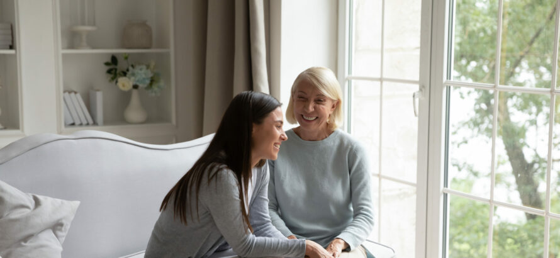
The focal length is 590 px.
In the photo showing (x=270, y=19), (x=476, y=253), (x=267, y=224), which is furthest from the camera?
(x=270, y=19)

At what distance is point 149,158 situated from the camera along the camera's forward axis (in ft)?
7.99

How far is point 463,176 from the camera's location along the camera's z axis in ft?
8.86

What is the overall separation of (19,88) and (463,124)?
225 centimetres

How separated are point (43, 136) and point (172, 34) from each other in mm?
1523

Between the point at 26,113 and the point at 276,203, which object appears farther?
the point at 26,113

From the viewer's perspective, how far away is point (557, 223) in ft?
7.73

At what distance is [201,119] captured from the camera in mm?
3512

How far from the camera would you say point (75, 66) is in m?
3.60

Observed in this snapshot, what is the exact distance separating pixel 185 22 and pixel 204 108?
0.59 m

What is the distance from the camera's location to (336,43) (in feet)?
11.0

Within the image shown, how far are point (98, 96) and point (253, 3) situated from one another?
114cm

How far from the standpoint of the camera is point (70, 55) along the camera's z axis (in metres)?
3.59

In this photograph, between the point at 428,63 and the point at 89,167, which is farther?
the point at 428,63

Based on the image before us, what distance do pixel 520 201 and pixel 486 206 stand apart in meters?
0.17

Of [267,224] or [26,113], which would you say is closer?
[267,224]

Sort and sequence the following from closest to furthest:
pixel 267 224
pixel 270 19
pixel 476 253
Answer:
pixel 267 224
pixel 476 253
pixel 270 19

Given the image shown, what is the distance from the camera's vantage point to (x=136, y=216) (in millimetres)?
2395

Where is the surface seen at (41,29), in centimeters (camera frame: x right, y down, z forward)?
(-127, -53, 316)

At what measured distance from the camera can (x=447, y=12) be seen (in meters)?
2.65

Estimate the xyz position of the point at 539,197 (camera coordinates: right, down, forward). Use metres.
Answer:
(1.06, 0.28, 2.41)

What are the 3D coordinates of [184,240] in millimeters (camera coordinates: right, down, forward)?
(-305, 355, 1882)

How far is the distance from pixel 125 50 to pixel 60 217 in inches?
65.8
